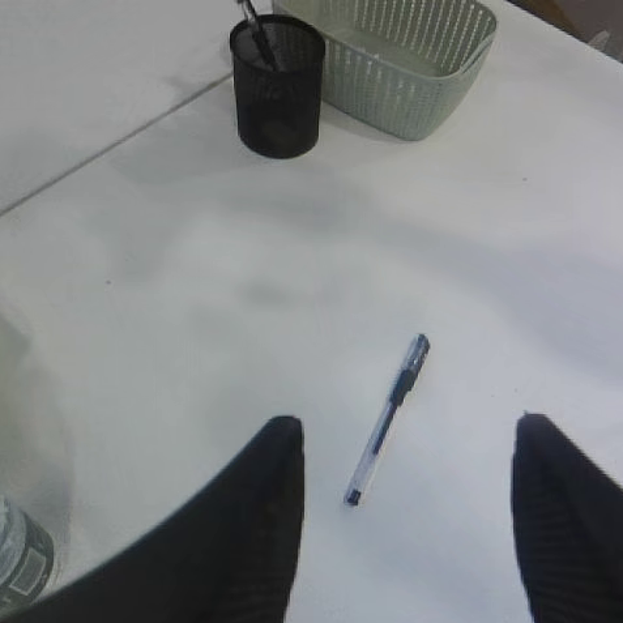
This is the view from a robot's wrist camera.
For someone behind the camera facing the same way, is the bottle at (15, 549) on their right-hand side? no
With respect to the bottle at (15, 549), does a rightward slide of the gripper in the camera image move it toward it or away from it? away from it
